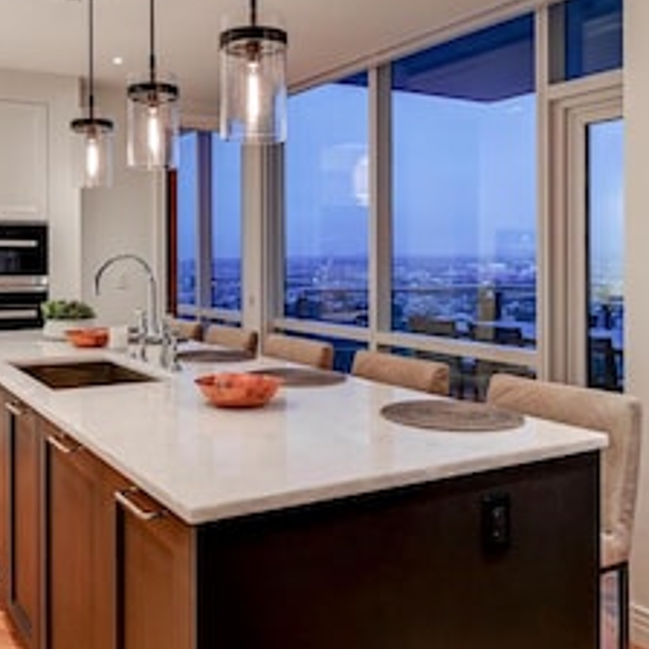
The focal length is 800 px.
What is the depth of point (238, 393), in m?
2.19
